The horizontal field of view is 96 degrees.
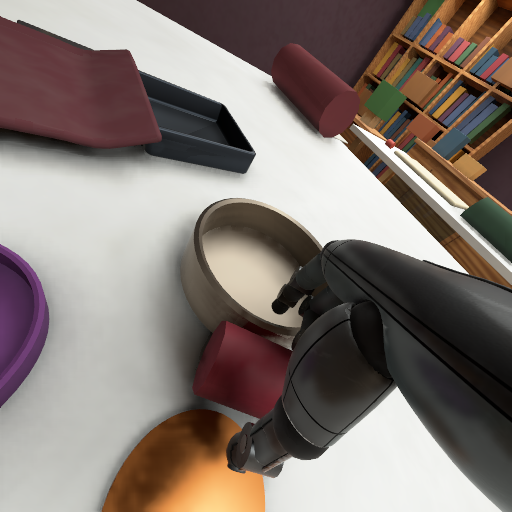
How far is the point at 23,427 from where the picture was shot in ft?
0.428

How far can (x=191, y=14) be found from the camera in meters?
2.515

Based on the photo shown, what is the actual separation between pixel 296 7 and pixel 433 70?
1.935 meters

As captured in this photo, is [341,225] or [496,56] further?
[496,56]

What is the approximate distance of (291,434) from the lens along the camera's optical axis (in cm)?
9.3

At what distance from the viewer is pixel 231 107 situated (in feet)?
2.082

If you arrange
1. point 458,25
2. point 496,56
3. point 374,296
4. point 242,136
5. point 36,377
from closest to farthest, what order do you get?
point 374,296 → point 36,377 → point 242,136 → point 496,56 → point 458,25

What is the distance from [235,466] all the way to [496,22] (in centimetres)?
476.3

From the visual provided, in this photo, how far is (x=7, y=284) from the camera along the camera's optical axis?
6.39 inches

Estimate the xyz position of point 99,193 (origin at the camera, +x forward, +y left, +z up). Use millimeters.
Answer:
(253, 173, 69)

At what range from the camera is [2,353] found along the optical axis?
0.141m

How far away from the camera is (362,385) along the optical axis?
76 millimetres

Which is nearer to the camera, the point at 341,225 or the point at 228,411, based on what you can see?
the point at 228,411

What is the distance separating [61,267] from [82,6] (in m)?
0.776

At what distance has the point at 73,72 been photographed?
31.2 cm

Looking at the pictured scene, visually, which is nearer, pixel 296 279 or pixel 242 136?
pixel 296 279

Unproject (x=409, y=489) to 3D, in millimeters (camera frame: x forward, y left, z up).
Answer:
(216, -144, -220)

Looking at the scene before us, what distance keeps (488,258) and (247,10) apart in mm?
3487

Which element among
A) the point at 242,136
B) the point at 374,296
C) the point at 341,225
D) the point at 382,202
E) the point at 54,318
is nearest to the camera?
the point at 374,296

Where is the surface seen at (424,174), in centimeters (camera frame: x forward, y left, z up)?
(164.4, -120.9, 58.5)

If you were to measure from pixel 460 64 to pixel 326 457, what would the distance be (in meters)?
4.365

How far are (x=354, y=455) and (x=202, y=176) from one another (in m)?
0.389

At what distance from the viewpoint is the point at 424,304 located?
0.065 meters
